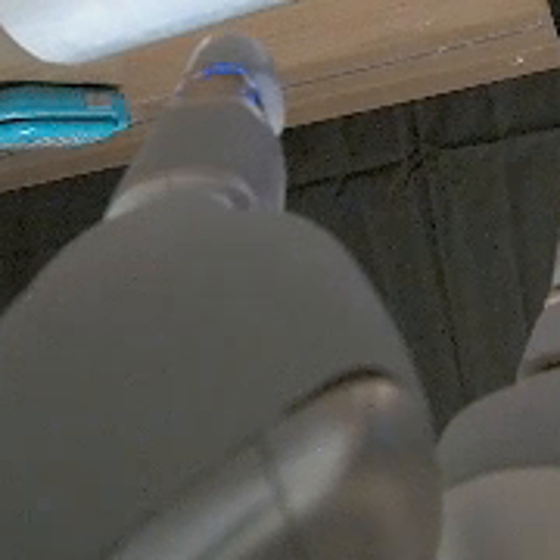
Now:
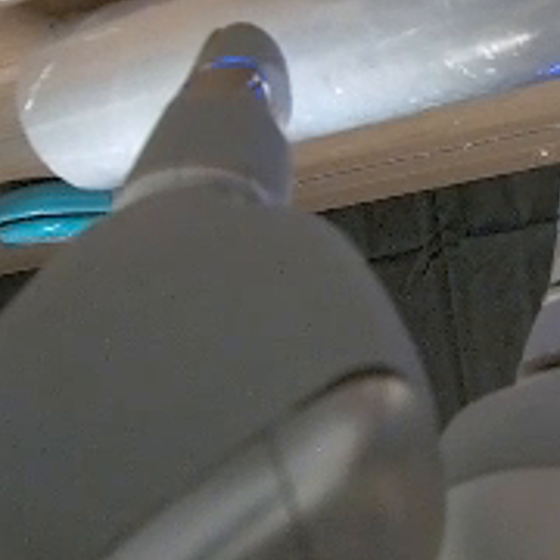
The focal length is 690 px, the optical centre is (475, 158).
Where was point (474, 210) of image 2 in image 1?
[453, 121]
